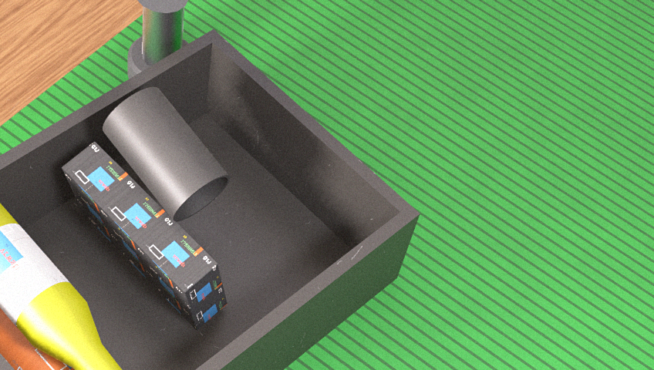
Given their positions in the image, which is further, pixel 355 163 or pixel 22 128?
pixel 22 128

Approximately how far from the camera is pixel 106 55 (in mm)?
1374

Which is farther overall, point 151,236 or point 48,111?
point 48,111

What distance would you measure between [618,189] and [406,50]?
29.8 centimetres

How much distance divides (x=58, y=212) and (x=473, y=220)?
44.2 centimetres

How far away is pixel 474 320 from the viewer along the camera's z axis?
1.237 meters

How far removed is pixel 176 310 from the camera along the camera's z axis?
3.912 ft

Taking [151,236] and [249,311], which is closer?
[151,236]

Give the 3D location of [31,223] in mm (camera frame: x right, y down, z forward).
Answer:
(-301, 40, 1226)

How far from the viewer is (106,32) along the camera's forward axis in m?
2.298

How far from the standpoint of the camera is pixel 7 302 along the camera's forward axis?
1.054m

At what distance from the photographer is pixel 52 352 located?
1.048m

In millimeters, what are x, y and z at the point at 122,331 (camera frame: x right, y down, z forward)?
(-199, 143, 1170)

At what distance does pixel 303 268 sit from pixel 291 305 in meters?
0.164

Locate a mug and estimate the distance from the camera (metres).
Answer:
(166,153), 1.101 metres

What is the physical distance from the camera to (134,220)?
44.37 inches

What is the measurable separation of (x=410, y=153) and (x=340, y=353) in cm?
27.1

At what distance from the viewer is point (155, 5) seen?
4.048ft
